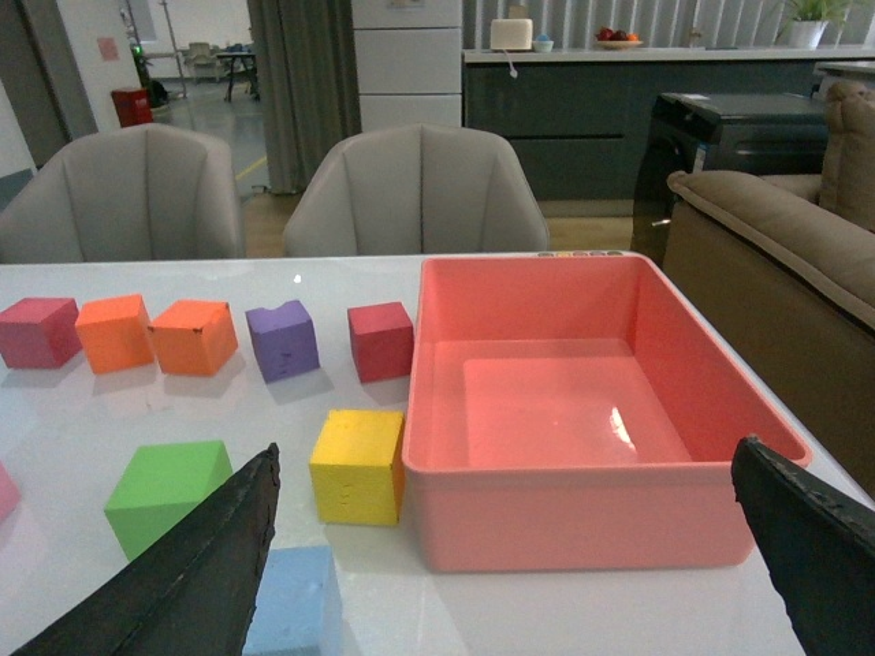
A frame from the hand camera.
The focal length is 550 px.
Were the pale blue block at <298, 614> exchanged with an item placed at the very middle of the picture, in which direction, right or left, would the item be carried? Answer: Left.
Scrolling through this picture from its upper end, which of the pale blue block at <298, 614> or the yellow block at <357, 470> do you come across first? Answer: The yellow block.
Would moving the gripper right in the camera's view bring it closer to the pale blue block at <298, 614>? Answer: No.
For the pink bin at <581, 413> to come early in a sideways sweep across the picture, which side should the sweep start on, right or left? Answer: Right.
